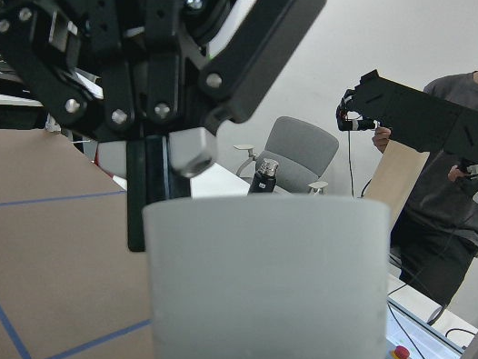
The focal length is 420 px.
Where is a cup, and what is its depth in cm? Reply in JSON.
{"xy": [263, 300], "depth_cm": 9.5}
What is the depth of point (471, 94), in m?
1.455
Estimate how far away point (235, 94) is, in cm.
13.4
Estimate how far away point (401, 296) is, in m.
1.204
